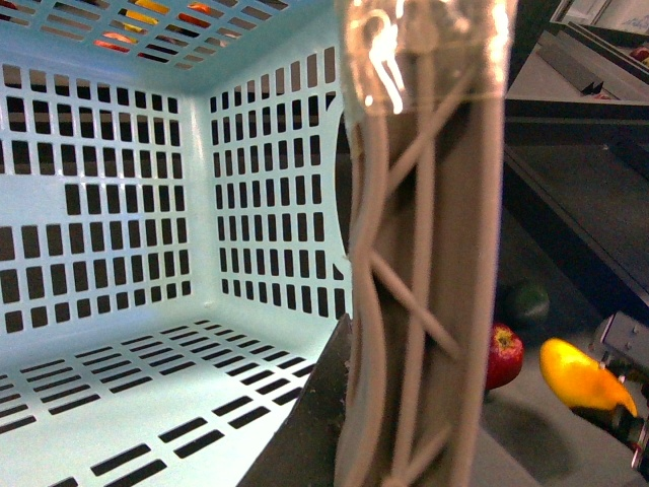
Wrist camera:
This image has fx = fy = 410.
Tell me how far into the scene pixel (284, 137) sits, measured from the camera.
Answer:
29.2 cm
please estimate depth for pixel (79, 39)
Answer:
25.3 cm
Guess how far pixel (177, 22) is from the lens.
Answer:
24.6 cm
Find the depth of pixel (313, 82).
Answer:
27.5 cm
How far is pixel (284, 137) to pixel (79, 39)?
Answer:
14.2 cm
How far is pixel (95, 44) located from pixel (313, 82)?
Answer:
14.4 cm
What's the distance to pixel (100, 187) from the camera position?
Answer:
29.5 cm
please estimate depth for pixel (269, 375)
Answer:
26.2 cm
